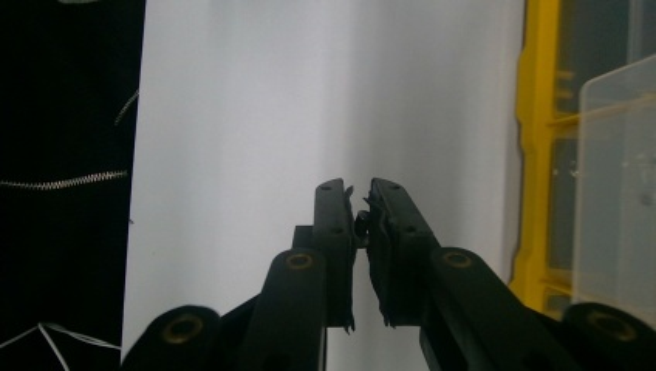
Query: Is a translucent box in the frame? Reply YES or NO.
Result: YES.
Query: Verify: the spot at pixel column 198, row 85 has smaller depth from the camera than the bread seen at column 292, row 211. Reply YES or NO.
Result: I don't see any bread in this image.
